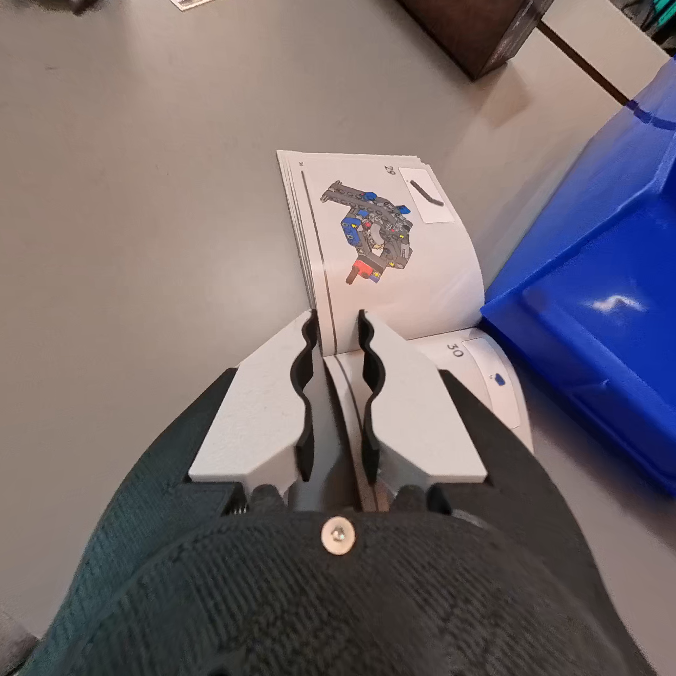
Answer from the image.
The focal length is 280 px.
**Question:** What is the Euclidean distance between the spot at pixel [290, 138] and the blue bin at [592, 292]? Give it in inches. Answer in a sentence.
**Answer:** I'd say 9.8 in.

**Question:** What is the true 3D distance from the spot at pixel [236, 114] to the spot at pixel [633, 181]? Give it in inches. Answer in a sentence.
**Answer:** The distance is about 8.2 in.

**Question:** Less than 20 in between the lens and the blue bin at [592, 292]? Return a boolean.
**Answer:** True

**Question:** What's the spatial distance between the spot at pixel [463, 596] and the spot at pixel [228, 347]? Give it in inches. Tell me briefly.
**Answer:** Approximately 5.2 in.

